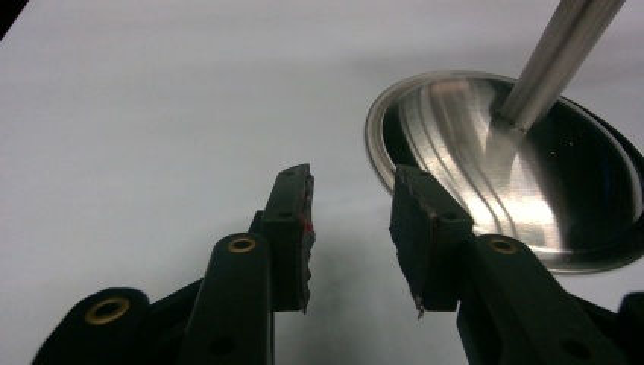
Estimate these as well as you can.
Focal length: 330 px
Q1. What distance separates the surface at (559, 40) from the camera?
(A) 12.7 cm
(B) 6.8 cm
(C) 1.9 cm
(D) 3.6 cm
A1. A

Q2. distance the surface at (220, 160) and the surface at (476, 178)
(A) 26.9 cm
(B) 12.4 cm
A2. B

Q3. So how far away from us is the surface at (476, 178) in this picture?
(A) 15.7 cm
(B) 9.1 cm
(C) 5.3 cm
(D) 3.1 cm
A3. A

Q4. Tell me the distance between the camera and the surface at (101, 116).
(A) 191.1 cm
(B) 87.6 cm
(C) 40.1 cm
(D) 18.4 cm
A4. D

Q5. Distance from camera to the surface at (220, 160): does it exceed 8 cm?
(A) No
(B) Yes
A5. B

